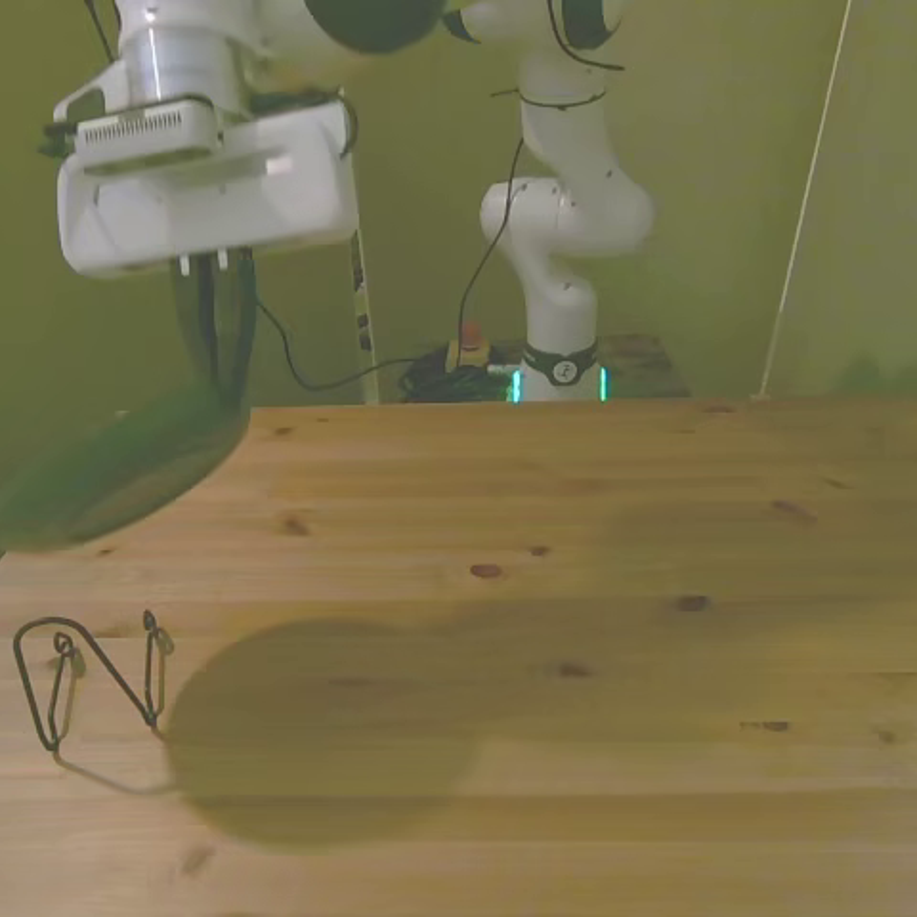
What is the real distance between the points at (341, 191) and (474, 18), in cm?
50.1
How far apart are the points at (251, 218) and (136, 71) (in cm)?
10.8
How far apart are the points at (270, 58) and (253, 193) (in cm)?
12.9
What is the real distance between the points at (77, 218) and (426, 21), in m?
0.266
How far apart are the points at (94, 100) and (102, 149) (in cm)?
2.9
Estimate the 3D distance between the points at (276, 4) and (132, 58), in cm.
10.4
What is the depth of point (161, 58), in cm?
44.3
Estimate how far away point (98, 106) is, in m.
0.465
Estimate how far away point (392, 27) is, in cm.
47.6
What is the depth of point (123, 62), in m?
0.454
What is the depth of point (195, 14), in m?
0.446
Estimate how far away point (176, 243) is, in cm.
48.4
